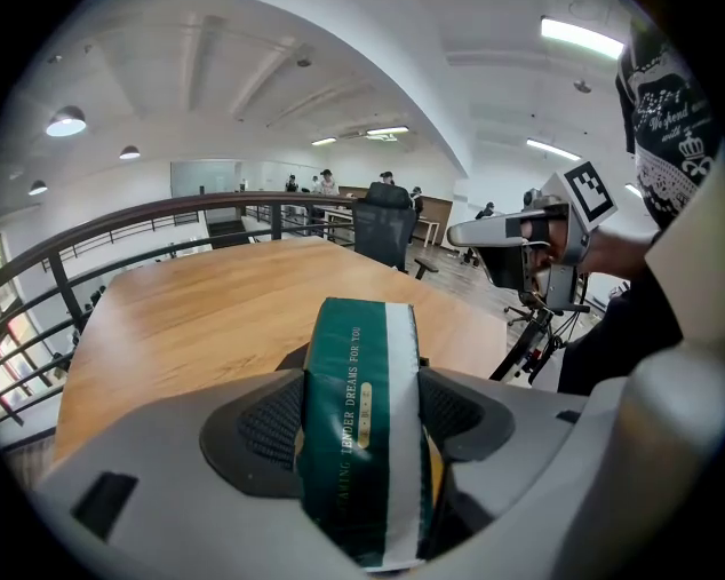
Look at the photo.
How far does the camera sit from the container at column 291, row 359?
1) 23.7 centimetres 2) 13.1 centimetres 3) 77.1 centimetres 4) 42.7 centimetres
1)
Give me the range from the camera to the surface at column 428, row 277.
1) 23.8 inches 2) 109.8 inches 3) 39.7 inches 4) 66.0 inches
2)
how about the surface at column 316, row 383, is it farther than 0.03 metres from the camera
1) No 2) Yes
2)
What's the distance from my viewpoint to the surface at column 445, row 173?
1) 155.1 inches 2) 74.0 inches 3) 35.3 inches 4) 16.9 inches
1)
